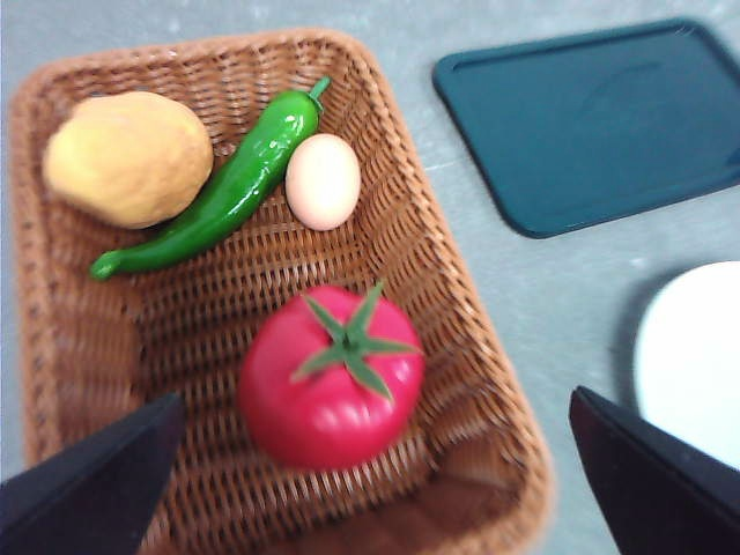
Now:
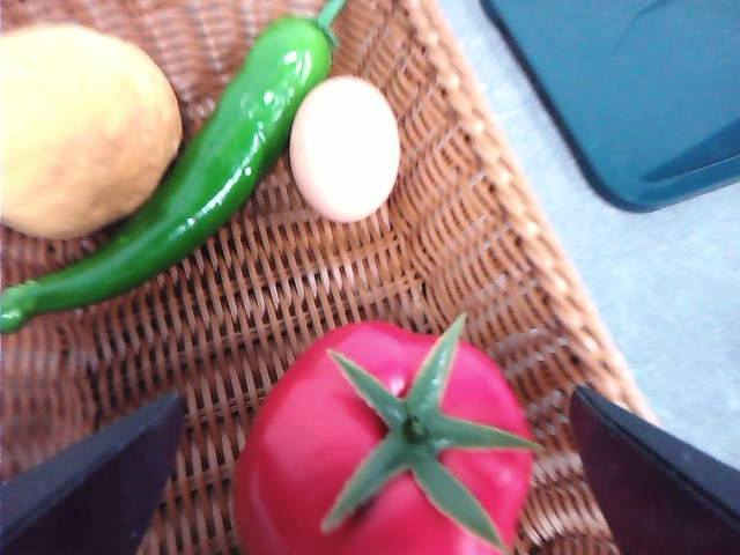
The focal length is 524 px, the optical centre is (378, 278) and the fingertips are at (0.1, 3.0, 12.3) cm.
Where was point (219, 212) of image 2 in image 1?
[234, 218]
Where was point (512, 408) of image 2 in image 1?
[412, 339]
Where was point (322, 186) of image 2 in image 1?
[305, 205]
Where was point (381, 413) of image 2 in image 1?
[330, 331]
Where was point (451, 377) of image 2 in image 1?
[374, 317]
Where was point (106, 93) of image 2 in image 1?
[171, 135]
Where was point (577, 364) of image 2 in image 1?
[461, 322]
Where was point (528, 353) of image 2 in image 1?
[435, 318]
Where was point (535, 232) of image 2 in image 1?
[441, 239]
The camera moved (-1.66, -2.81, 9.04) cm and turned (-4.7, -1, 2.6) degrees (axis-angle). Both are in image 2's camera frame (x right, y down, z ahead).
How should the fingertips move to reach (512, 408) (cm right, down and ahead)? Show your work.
Match in image 1: (412, 339)
Lens distortion: small
Without the rotation = (412, 339) rotated by (4.7, 1, -2.6) degrees = (423, 294)
Shift in y = 294 - 408 = -114 px
Pixels from centre = 294 - 278 = 16 px
Depth = (focal length * move down - pixels from centre * move ahead) / shift = (524 * (-2.81) - 16 * 9.04) / (-114) = (-1472.44 - 144.64) / (-114) = -1617.08 / (-114) = 14.2 cm
Right of the camera = (x - centre x) * depth / focal length = (512 - 378) * 14.2 / 524 = 3.6 cm
Down from the camera = (y - centre y) * depth / focal length = (408 - 278) * 14.2 / 524 = 3.5 cm
Offset = (right, down, depth) - fingertips = (3.6, 3.5, 14.2) - (0.1, 3.0, 12.3) = (3.5, 0.5, 1.9) cm
Would the fingertips close on that exact spot? no
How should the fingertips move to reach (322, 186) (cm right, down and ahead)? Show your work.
Match in image 1: (305, 205)
Lens distortion: small
Without the rotation = (305, 205) rotated by (4.7, 1, -2.6) degrees = (309, 164)
Shift in y = 164 - 186 = -22 px
Pixels from centre = 164 - 278 = -114 px
Depth = (focal length * move down - pixels from centre * move ahead) / shift = (524 * (-2.81) - (-114) * 9.04) / (-22) = (-1472.44 - (-1030.56)) / (-22) = -441.88 / (-22) = 20.1 cm
Right of the camera = (x - centre x) * depth / focal length = (322 - 378) * 20.1 / 524 = -2.1 cm
Down from the camera = (y - centre y) * depth / focal length = (186 - 278) * 20.1 / 524 = -3.5 cm
Offset = (right, down, depth) - fingertips = (-2.1, -3.5, 20.1) - (0.1, 3.0, 12.3) = (-2.2, -6.5, 7.8) cm
Would the fingertips close on that exact spot? no
